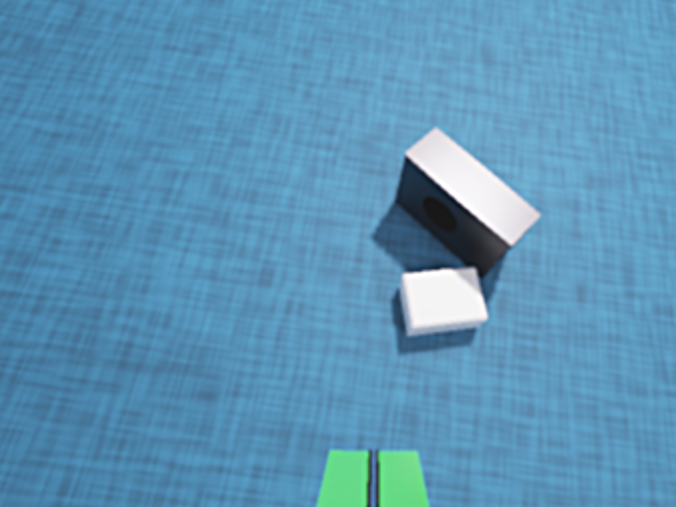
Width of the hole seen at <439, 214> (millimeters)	23
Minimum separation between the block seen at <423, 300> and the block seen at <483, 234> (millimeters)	5
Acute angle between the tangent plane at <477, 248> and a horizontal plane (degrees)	90
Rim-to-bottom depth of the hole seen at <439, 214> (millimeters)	10
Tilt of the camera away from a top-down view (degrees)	23
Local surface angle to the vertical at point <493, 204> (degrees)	90
